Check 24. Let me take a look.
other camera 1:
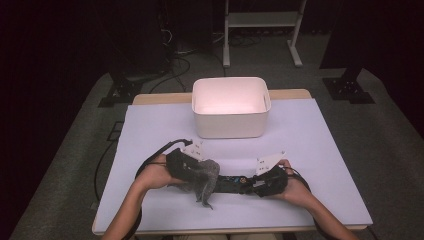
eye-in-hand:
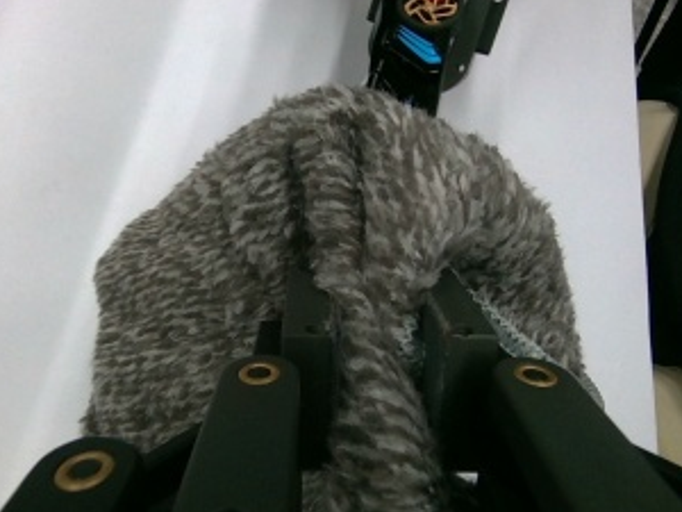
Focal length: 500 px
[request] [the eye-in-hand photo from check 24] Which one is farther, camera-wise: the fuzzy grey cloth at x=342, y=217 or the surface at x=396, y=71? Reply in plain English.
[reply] From the camera's viewpoint, the farther of the fuzzy grey cloth at x=342, y=217 and the surface at x=396, y=71 is the surface at x=396, y=71.
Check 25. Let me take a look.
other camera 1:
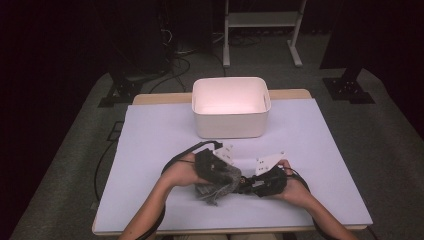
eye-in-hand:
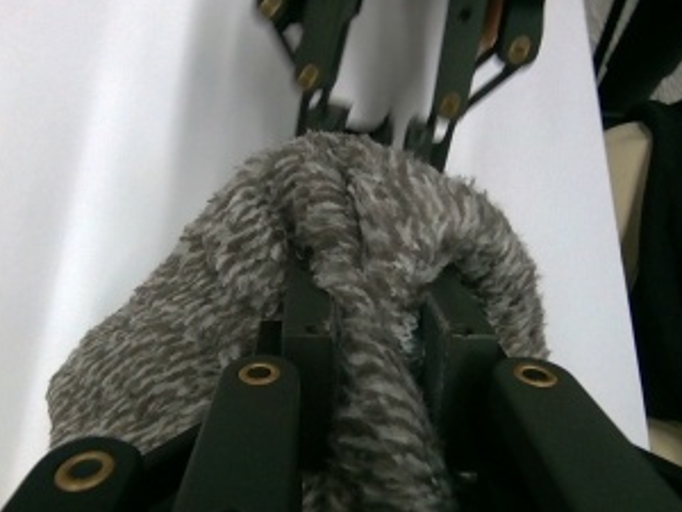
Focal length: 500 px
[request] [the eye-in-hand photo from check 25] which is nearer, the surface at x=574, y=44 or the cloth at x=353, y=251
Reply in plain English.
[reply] Checking the surface at x=574, y=44 against the cloth at x=353, y=251, the one with less depth is the cloth at x=353, y=251.
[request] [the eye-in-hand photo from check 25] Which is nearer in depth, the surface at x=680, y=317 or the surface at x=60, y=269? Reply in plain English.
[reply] When the surface at x=680, y=317 and the surface at x=60, y=269 are compared by distance to the camera, the closer is the surface at x=60, y=269.
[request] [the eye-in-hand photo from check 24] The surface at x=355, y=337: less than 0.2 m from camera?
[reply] Yes
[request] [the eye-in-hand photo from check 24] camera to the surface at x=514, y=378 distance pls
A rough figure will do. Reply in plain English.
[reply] The estimated depth of the surface at x=514, y=378 from the camera is 0.07 m.
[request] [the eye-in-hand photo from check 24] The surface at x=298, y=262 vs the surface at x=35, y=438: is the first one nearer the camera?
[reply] Yes
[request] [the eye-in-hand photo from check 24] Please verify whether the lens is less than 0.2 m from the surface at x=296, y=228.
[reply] Yes
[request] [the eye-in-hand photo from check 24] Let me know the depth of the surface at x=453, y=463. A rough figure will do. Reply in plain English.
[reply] Measured from the camera, the surface at x=453, y=463 is 0.08 m away.
